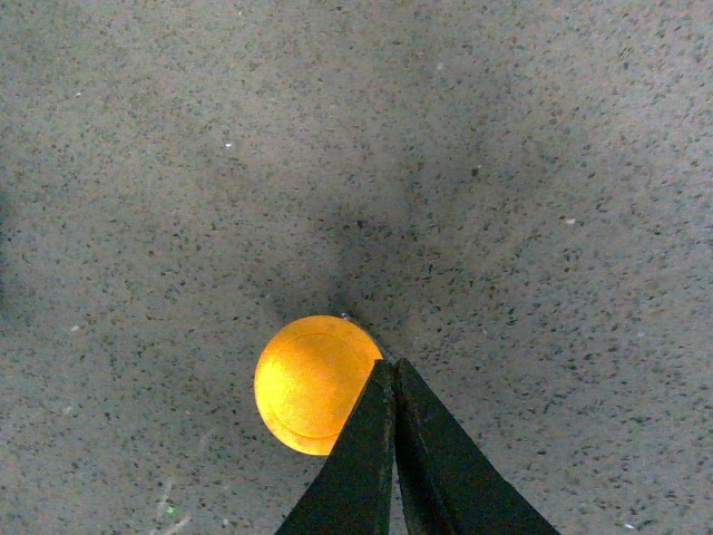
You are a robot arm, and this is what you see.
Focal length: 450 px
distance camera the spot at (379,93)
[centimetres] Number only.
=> 20.8
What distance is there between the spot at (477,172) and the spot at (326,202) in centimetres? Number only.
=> 6.8
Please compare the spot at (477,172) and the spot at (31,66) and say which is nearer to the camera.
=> spot at (477,172)
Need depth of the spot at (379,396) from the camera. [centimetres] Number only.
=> 8.4
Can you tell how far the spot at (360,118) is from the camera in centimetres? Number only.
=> 20.7
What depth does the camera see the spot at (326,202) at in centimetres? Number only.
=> 20.2
